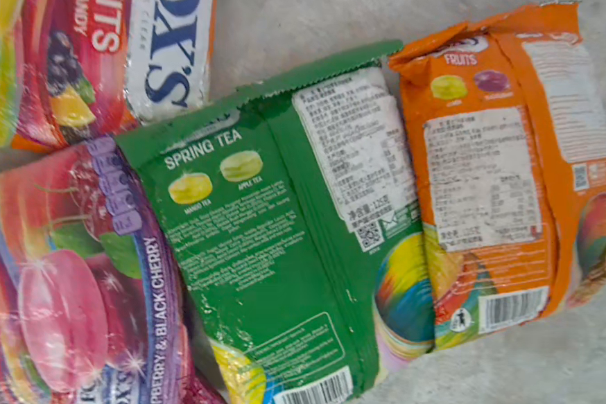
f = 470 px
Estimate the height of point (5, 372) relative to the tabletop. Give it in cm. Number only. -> 3.1
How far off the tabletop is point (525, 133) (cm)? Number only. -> 3.9
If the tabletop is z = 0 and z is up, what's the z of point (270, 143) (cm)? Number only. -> 3.3
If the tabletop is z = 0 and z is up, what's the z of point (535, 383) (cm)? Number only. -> 0.0
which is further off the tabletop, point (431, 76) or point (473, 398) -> point (431, 76)
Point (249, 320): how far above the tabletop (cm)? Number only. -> 3.2
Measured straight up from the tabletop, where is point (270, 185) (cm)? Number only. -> 3.1
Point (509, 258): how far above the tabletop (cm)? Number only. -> 3.8
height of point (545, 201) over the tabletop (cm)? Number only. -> 4.0
